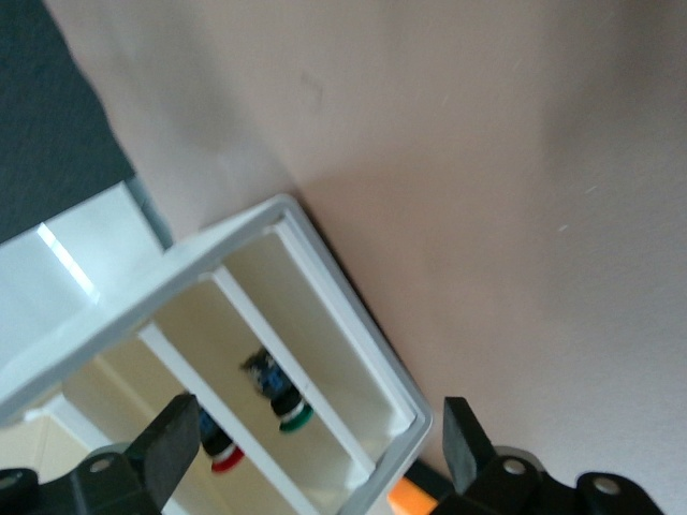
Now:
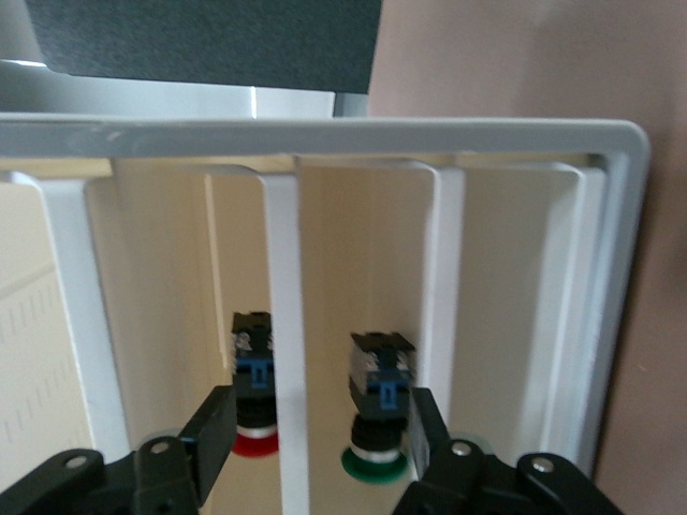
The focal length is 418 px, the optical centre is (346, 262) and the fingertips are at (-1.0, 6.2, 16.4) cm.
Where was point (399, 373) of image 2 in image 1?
[273, 367]
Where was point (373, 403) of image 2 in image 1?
[271, 391]
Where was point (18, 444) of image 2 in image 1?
out of view
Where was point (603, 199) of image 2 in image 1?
[294, 232]
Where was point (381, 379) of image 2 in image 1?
[266, 375]
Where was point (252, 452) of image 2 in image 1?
[230, 465]
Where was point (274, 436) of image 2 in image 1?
[235, 447]
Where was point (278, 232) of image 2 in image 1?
[161, 350]
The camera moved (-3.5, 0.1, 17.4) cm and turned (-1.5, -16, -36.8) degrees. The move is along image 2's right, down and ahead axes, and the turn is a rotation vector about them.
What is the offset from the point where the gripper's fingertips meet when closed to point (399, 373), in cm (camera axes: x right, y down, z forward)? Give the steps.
In image 1: (273, 367)
Lens distortion: small
Corrected for the turn = (273, 367) rotated by (1.5, 16, 36.8) degrees = (339, 327)
Disparity in x = 339 − 399 = -60 px
Pixels from centre = 339 − 346 = -7 px
Depth = (focal length × move right − pixels from centre × move ahead) / disparity = (418 × (-3.5) − (-7) × 17.4) / (-60) = (-1463 − (-121.8)) / (-60) = -1341.2 / (-60) = 22.4 cm
Right of the camera = (x − centre x) × depth / focal length = (399 − 346) × 22.4 / 418 = 2.8 cm
Down from the camera = (y − centre y) × depth / focal length = (373 − 262) × 22.4 / 418 = 5.9 cm
Offset = (right, down, depth) − fingertips = (2.8, 5.9, 22.4) − (-1.0, 6.2, 16.4) = (3.8, -0.3, 6.0) cm
Would closing now pinch that exact spot? no
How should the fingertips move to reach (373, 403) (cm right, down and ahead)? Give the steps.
In image 1: (271, 391)
Lens distortion: small
Corrected for the turn = (271, 391) rotated by (1.5, 16, 36.8) degrees = (325, 343)
Disparity in y = 343 − 403 = -60 px
Pixels from centre = 343 − 262 = 81 px
Depth = (focal length × move down − pixels from centre × move ahead) / disparity = (418 × 0.1 − 81 × 17.4) / (-60) = (41.8 − 1409.4) / (-60) = -1367.6 / (-60) = 22.8 cm
Right of the camera = (x − centre x) × depth / focal length = (373 − 346) × 22.8 / 418 = 1.5 cm
Down from the camera = (y − centre y) × depth / focal length = (403 − 262) × 22.8 / 418 = 7.7 cm
Offset = (right, down, depth) − fingertips = (1.5, 7.7, 22.8) − (-1.0, 6.2, 16.4) = (2.5, 1.5, 6.4) cm
Would closing now pinch that exact spot? no
